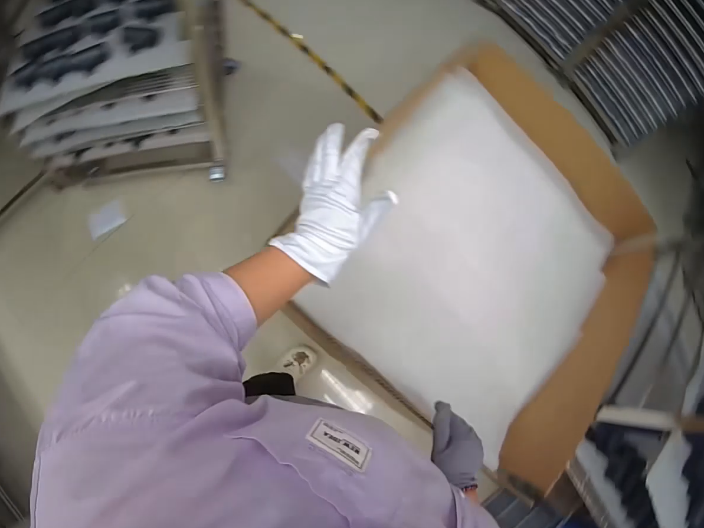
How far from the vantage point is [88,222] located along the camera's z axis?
1175 mm

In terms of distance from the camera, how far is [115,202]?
1167mm

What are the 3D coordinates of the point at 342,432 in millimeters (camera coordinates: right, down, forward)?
(-6, 125, 248)

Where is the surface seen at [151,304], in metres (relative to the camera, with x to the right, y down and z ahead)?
(-0.171, 0.035, 0.275)

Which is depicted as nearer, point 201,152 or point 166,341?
point 166,341

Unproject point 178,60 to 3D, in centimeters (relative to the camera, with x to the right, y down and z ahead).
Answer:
(-41.0, -49.4, 69.8)

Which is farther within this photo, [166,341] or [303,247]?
[303,247]

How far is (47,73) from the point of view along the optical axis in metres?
0.557

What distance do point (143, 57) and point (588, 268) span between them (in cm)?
116.6

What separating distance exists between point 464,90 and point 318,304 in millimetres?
537

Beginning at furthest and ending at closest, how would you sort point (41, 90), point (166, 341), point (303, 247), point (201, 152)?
point (201, 152) > point (41, 90) > point (303, 247) > point (166, 341)

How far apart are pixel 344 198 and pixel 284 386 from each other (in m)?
0.823

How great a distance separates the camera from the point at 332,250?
374mm

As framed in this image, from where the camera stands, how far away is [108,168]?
41.85 inches

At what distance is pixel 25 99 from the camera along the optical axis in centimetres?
56.4

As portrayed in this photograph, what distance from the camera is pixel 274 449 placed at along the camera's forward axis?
0.621ft

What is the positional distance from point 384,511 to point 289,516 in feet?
0.255

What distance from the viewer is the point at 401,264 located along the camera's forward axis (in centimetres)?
60.8

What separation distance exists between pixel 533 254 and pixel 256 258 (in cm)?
55.3

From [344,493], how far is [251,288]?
0.233 m

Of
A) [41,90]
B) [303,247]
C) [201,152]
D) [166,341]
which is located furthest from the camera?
[201,152]

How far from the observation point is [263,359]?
3.834 feet
